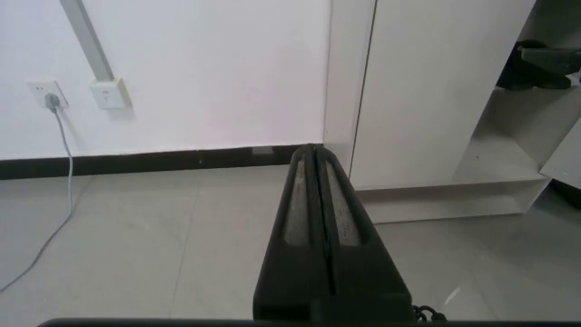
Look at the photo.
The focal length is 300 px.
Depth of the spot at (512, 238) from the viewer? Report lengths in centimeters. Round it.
62 cm
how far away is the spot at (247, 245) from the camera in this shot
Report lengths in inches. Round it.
24 in
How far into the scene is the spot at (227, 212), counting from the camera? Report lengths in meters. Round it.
0.67 m
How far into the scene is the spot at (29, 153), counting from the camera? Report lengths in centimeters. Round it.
70 cm
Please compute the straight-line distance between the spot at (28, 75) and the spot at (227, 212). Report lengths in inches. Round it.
19 in
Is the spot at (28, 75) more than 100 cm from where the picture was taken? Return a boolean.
false
